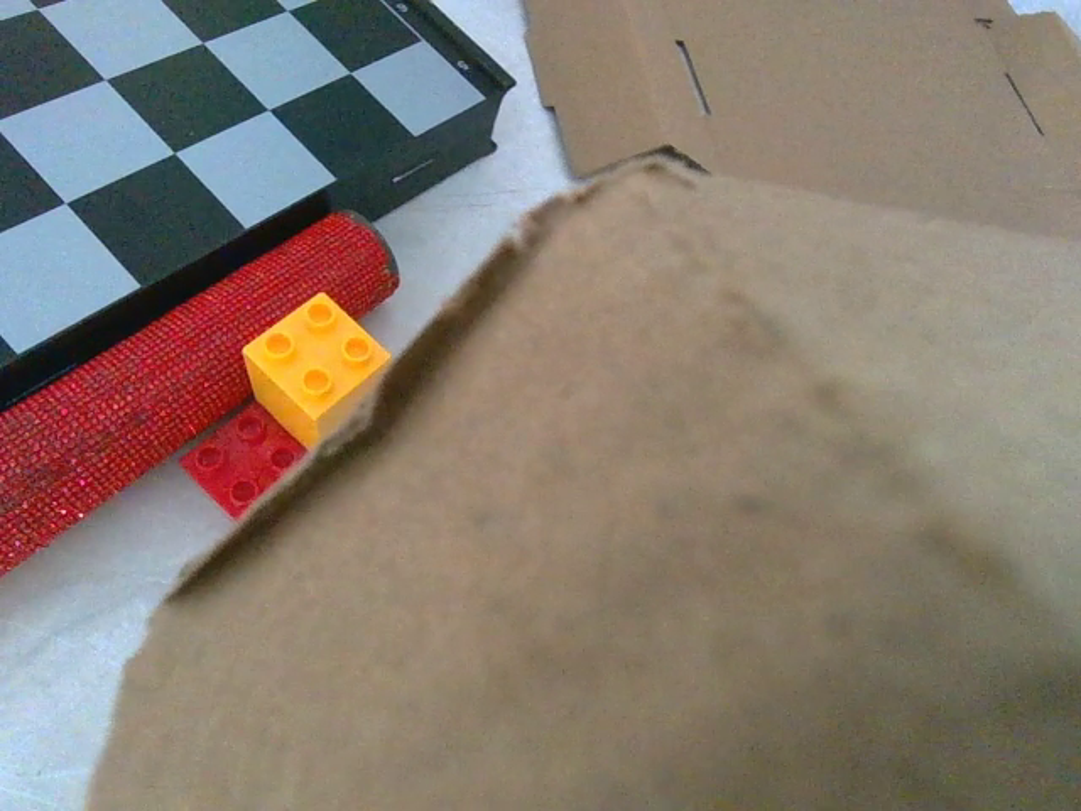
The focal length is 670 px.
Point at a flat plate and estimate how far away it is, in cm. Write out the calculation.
Position in the image: (239, 465)
Edge pixels: (206, 492), (276, 423)
Span in pixels = √((276 - 206)² + (492 - 423)²) = 98 px
Actual span ≈ 3.1 cm
Distance from the camera = focal length · actual span / span in pixels = 670 · 3.1 / 98 = 21.2 cm
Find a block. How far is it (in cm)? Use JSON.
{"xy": [316, 365], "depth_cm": 19.8}
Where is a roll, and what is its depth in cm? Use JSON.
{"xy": [171, 397], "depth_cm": 20.5}
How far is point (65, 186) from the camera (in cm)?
21.9
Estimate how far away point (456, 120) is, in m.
0.28
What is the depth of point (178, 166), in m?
0.23
